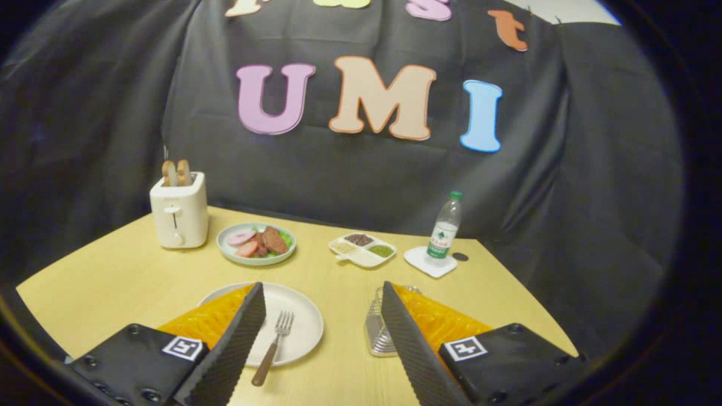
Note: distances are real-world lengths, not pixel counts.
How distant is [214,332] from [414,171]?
2.770ft

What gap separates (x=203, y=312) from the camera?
0.278ft

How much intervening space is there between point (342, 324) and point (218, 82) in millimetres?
1011

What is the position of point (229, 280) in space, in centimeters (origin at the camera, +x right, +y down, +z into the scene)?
(-27.1, 19.1, 44.1)

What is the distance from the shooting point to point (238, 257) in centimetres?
48.8

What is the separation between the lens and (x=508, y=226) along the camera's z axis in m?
0.886

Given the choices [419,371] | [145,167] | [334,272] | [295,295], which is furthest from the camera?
[145,167]

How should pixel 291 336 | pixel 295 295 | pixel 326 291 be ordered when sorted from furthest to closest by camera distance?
pixel 326 291
pixel 295 295
pixel 291 336

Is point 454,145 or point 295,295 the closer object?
point 295,295

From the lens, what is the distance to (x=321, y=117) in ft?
2.620

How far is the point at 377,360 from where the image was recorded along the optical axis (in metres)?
0.309

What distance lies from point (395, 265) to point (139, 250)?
0.690m

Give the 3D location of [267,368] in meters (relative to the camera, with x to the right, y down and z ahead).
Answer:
(-0.107, 0.241, 0.220)

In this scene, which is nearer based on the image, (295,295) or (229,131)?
(295,295)

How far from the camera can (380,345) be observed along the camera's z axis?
29.8 cm

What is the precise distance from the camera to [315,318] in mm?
367

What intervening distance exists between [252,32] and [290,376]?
1.193 m

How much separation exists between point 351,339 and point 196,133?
99.1 cm

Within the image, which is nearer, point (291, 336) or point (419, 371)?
point (419, 371)

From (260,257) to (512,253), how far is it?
0.991 metres

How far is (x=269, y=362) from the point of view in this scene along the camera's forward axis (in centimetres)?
23.6

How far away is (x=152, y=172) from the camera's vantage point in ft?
2.637

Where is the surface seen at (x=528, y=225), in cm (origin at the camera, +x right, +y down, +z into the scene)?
(72.3, 11.5, 87.1)
